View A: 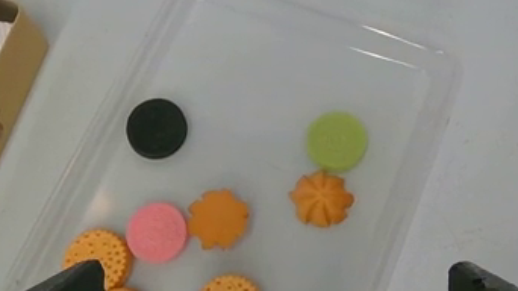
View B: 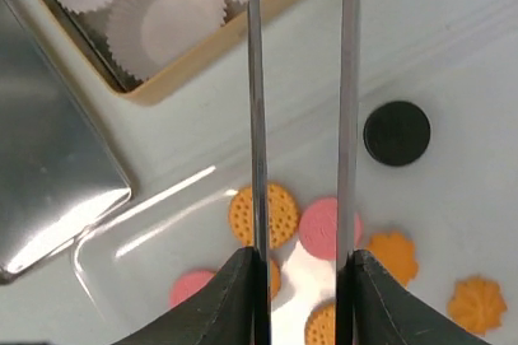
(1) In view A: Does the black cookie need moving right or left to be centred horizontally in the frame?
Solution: right
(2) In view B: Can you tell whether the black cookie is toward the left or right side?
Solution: right
